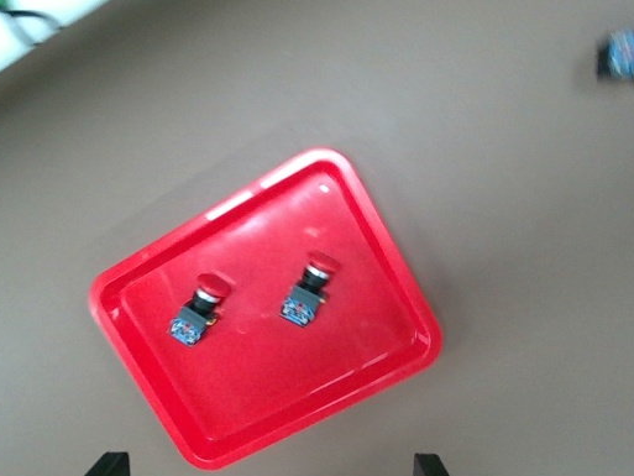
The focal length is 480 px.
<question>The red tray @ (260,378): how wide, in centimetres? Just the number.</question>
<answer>32.8</answer>
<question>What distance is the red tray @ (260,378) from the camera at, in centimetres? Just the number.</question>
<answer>56.4</answer>
